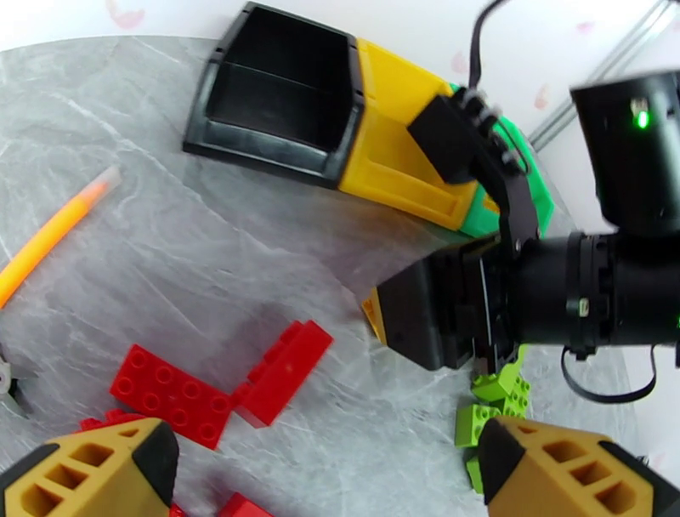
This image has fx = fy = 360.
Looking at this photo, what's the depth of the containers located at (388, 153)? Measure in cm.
The depth is 35.7 cm.
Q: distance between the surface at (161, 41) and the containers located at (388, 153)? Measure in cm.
Around 29.2 cm.
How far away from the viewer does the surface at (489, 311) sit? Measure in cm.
Estimated at 14.6 cm.
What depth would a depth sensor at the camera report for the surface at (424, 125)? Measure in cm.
Roughly 17.6 cm from the viewpoint.
